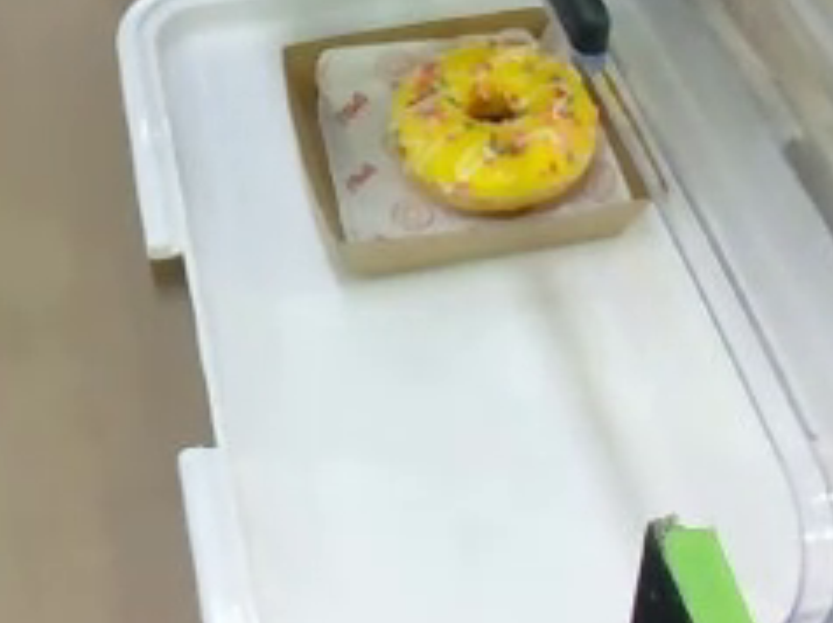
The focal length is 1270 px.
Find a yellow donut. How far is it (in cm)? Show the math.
Location: (491, 120)
Edge pixels: (393, 127), (596, 127)
Span in the image = 596 - 393 = 203 px
True span: about 9.1 cm
Distance from the camera = focal length * true span / span in the image = 1270 * 9.1 / 203 = 56.9 cm
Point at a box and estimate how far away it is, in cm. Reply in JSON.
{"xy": [547, 229], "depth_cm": 53.1}
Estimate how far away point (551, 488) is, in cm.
46.5
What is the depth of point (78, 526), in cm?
47.6
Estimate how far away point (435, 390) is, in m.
0.50
